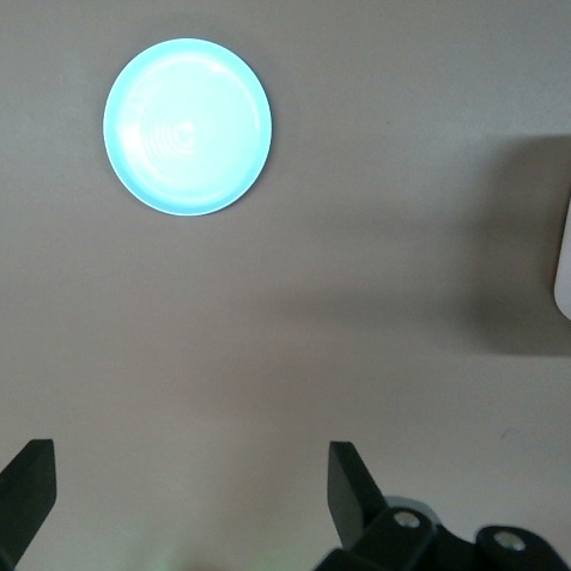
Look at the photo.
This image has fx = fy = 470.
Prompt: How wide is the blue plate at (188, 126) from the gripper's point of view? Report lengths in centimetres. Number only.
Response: 18.9

